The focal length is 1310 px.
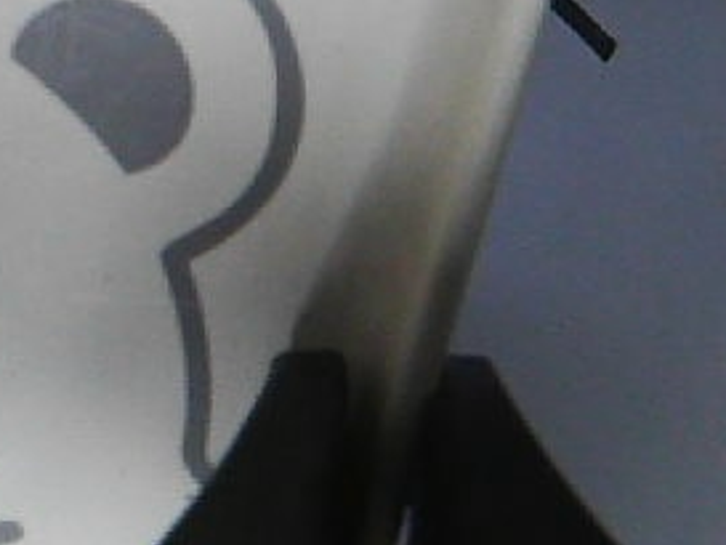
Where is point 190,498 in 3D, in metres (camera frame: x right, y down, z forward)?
(-0.018, 0.023, 0.139)

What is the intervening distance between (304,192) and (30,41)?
0.030 metres

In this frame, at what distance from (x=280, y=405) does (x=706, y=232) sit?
990 mm

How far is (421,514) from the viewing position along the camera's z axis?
10.1 cm

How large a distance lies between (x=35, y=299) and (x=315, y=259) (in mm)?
28

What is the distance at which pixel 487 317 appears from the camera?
3.483ft

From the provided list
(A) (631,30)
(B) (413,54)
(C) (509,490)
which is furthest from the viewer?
(A) (631,30)

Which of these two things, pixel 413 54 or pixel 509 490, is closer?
pixel 509 490

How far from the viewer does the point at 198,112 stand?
0.409ft

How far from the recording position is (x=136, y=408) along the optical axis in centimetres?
13.6

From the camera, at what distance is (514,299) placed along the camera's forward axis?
1083mm

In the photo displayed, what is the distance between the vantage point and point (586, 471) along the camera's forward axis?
43.17 inches

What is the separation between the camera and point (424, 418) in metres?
0.105

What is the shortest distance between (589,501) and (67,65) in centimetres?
101.4

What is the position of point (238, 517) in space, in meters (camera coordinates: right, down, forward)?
(-0.008, 0.016, 0.090)

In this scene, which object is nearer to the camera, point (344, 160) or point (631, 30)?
point (344, 160)

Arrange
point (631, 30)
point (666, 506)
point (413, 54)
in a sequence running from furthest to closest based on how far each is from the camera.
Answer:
point (666, 506) > point (631, 30) > point (413, 54)

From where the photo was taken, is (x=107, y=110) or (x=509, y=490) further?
(x=107, y=110)

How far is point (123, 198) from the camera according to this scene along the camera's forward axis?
0.420 feet

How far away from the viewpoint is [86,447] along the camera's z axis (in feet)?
0.453

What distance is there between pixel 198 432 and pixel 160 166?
28mm

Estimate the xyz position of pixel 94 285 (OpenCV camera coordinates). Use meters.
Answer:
(-0.026, 0.001, 0.132)
